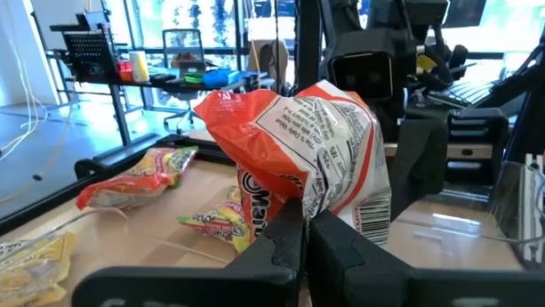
[request] What's the z-distance of point (26, 192) from the camera in centimetres? Leave out the unit.
[reply] 217.8
[request] Checking: how far is point (31, 86) from my camera right now in centimetres? Leave out the unit.
[reply] 411.0
[request] Of the two, point (289, 281) and point (250, 23), which is closest to the camera?
[reply] point (289, 281)
[request] If I'm looking through this camera, how far away is point (231, 120) in centimetres? Leave out the unit.
[reply] 10.3
[request] Camera-to-point (493, 171) range in centimetres? Leave out the unit.
[reply] 20.5
[request] Estimate the camera's range to point (500, 98). Use centimetres. Leave out the unit.
[reply] 41.9
